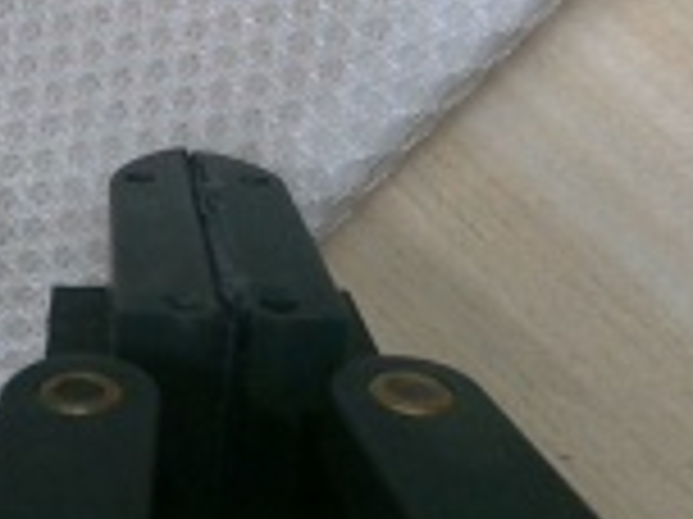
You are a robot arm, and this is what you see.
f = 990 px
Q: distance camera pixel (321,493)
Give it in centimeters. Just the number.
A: 7
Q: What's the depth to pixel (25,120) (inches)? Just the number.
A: 4
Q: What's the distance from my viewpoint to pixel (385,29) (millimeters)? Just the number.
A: 116
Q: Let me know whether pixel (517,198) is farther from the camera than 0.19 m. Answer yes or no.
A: no
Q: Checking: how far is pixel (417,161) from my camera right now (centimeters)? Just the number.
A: 12
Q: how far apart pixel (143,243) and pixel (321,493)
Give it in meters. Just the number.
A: 0.02
